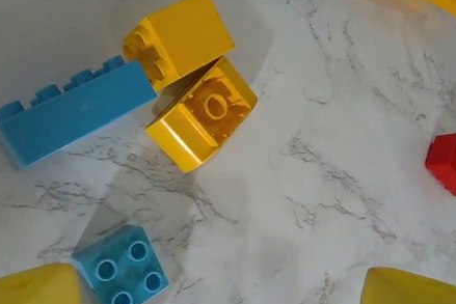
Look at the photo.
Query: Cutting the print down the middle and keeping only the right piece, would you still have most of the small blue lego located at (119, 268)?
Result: No
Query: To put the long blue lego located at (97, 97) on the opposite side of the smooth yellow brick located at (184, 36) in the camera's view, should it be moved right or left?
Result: Right
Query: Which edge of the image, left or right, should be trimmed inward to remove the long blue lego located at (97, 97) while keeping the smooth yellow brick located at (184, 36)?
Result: Left
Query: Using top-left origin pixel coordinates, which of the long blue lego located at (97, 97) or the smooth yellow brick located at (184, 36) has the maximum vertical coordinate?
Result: The long blue lego
